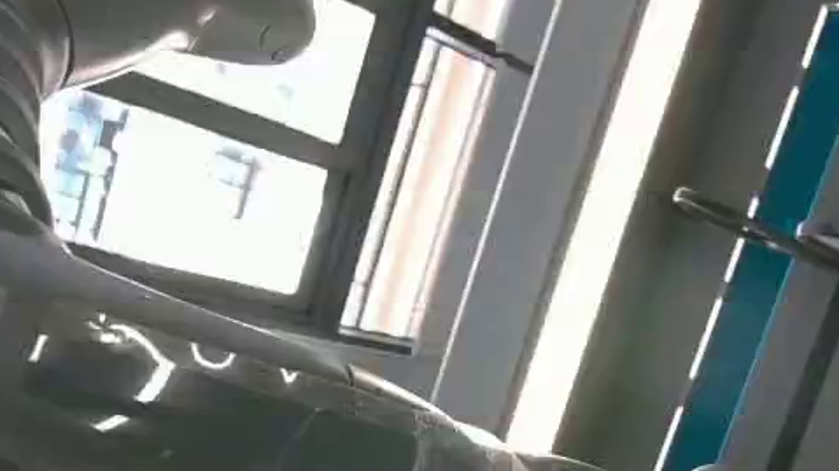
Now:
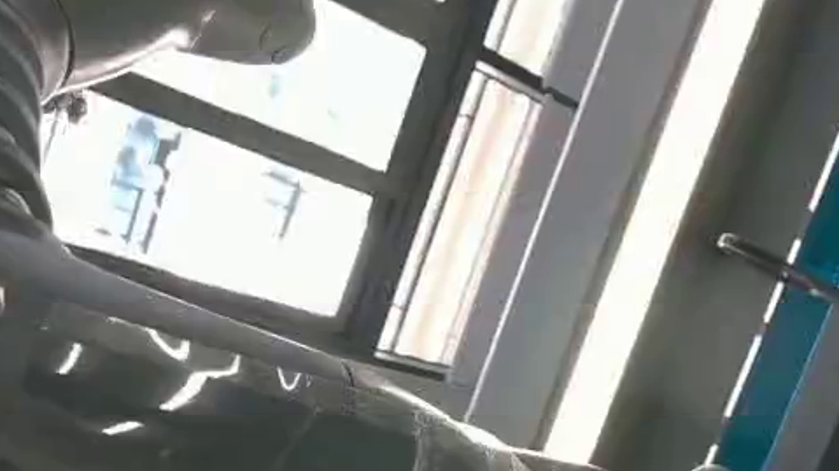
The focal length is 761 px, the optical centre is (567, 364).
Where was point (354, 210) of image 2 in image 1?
[311, 186]
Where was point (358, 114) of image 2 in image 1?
[309, 87]
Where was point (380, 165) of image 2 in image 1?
[334, 138]
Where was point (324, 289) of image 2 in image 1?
[283, 268]
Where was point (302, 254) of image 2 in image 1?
[259, 232]
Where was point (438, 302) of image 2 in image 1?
[401, 276]
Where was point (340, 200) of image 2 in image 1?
[296, 176]
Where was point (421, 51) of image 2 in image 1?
[370, 18]
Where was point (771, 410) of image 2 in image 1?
[736, 369]
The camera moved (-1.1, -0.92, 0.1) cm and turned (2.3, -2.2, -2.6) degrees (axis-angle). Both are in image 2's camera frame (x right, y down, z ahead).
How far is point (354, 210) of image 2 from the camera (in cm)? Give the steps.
In image 1: (311, 186)
Lens distortion: small
Without the rotation = (311, 186) rotated by (-2.3, 2.2, 2.6) degrees = (353, 209)
Parallax in x = 353 - 354 = -1 px, too small to triangulate
Estimated depth ~ 281.1 cm
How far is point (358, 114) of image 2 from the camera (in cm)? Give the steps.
In image 1: (309, 87)
Lens distortion: small
Without the rotation = (309, 87) rotated by (-2.3, 2.2, 2.6) degrees = (356, 114)
Parallax in x = 356 - 358 = -2 px, too small to triangulate
Estimated depth ~ 274.6 cm
